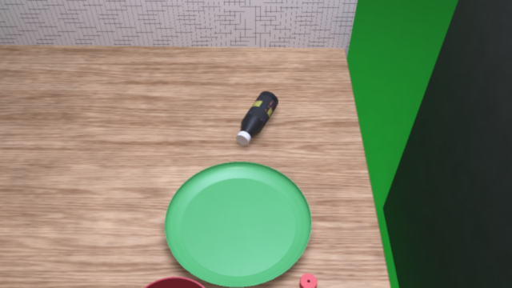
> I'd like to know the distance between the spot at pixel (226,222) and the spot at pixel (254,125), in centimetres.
About 24 cm.
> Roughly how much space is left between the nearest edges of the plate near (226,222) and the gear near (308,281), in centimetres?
About 2 cm.
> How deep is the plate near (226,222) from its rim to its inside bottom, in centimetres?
About 2 cm.
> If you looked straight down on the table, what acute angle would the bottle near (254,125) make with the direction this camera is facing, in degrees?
About 25 degrees.
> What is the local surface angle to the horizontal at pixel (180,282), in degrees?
About 85 degrees.
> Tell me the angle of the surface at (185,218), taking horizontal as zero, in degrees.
About 2 degrees.
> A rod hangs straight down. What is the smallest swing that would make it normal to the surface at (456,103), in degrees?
About 90 degrees.
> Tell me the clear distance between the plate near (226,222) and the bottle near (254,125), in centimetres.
About 6 cm.
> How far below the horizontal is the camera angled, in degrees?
About 48 degrees.
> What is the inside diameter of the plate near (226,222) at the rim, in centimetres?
About 28 cm.
